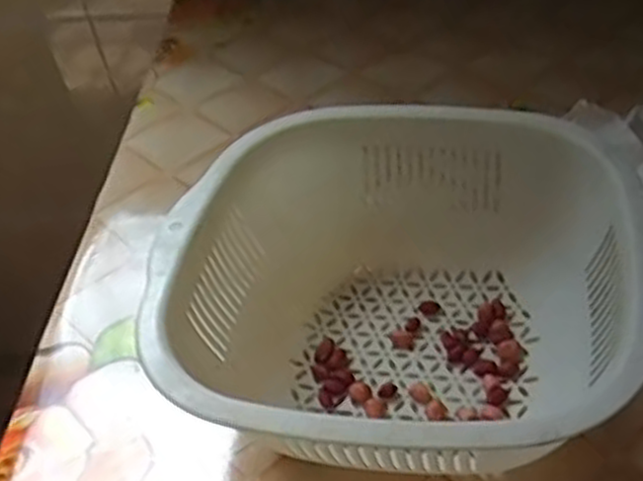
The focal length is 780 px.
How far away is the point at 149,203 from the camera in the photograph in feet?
2.124

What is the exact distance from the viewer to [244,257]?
19.26 inches

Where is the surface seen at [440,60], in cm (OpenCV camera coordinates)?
(12.2, -18.1, 78.6)

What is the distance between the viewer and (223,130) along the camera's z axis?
713mm

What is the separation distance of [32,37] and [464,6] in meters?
0.671

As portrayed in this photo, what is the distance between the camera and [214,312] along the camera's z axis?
460mm

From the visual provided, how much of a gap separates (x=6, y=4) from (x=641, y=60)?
88.0 cm

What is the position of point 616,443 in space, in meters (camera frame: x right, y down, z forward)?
(0.171, 0.118, 0.425)

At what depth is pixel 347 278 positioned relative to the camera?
548 millimetres

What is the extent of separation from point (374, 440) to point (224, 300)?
6.63 inches

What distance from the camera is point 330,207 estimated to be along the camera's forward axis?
1.763 feet

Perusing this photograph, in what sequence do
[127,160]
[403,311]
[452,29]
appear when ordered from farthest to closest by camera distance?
[452,29], [127,160], [403,311]

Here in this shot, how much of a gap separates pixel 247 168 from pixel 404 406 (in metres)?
0.176

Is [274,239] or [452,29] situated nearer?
[274,239]

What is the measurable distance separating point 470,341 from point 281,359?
121 mm

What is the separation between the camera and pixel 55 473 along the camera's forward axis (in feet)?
1.511

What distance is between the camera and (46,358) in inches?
20.97

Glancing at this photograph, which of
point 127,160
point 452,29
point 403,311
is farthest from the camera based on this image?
point 452,29

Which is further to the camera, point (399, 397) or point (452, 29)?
point (452, 29)

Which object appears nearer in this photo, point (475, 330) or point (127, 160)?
point (475, 330)

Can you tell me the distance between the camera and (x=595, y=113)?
59.2 centimetres

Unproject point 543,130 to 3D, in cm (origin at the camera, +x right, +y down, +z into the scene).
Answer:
(14.0, -6.9, 47.8)

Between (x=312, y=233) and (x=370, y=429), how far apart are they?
219 millimetres
